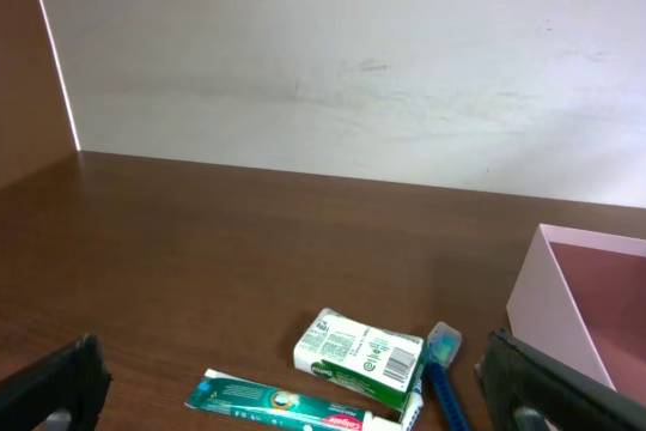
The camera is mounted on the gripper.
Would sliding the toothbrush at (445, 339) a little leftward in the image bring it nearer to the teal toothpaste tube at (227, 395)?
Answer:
yes
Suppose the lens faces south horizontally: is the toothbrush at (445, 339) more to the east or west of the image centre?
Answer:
west
